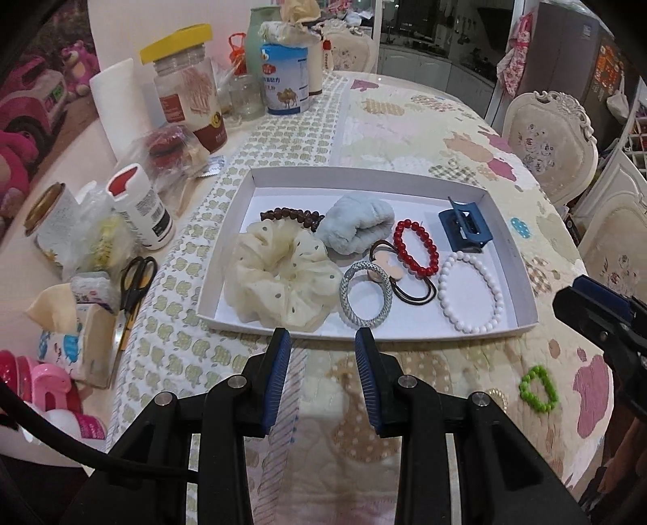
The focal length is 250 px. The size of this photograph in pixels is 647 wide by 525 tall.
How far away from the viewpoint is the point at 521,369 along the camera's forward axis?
18.9cm

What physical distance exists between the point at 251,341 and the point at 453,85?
3424 millimetres

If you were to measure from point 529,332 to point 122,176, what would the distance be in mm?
501

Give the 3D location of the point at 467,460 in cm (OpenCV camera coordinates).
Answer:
(4.3, 5.7, 4.9)

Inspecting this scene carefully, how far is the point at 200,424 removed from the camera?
2.52 inches

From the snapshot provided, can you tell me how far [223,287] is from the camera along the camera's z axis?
0.24 meters

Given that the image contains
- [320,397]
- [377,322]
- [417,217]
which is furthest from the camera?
[417,217]

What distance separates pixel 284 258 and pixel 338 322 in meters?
0.08

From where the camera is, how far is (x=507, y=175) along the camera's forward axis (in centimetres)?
37.5

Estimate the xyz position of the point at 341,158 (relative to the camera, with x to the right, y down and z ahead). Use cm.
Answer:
(2.8, -17.9, 36.3)

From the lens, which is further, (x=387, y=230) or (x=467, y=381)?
(x=387, y=230)

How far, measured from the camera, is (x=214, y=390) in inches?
2.80

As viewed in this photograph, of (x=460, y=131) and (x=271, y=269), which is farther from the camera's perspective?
(x=460, y=131)

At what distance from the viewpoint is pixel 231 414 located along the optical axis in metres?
0.06

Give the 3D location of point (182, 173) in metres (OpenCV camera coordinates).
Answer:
(-0.211, -0.146, 0.308)

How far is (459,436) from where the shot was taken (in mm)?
60

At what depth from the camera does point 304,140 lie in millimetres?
396

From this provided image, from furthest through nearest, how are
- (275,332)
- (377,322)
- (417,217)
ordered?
(417,217), (377,322), (275,332)

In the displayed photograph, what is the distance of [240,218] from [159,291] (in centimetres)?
12.8

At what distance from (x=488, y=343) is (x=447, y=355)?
0.05 meters

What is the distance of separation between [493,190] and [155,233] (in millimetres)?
516

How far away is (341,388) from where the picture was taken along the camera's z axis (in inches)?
7.56

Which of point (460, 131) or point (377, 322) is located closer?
point (377, 322)
